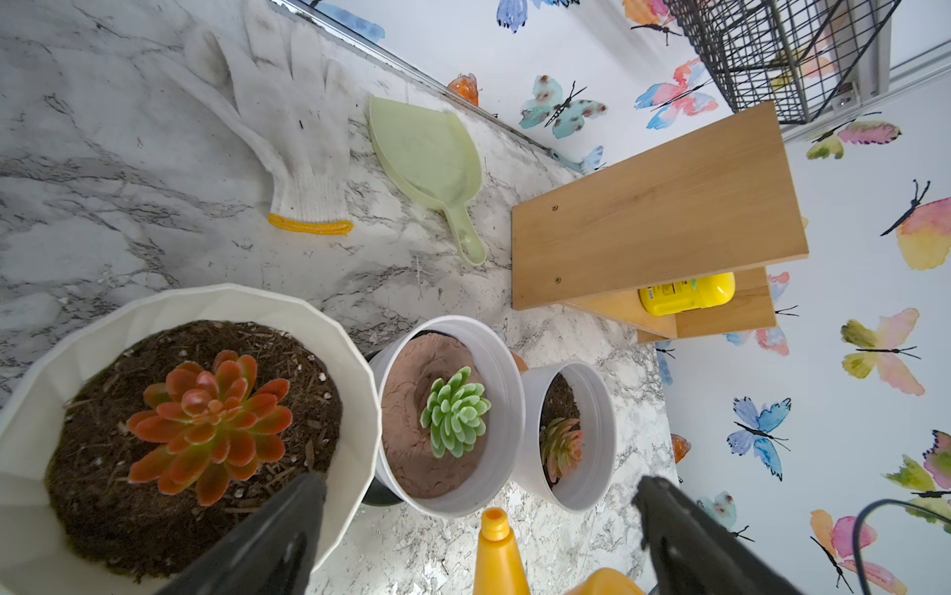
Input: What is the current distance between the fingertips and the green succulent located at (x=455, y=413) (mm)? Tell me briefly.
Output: 150 mm.
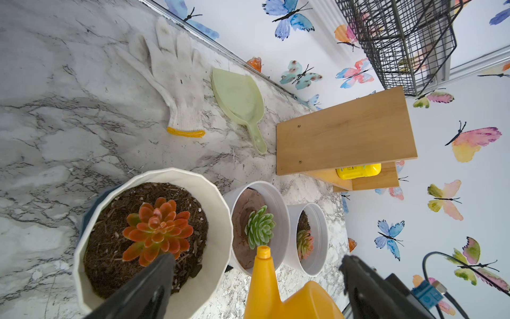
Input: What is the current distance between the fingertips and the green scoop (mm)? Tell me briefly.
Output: 402 mm.
